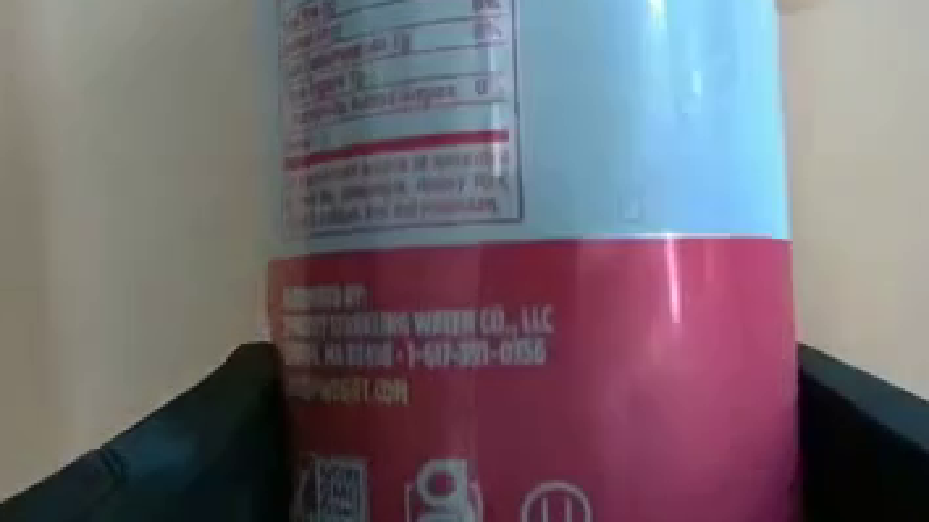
From this vantage point, how far off is the can at <534, 263> (centimeters)?
7.8
how much to move the arm left or right and up or down so it lines up with the can at <534, 263>
Report lengths in centimeters.
left: 0.5; up: 2.7
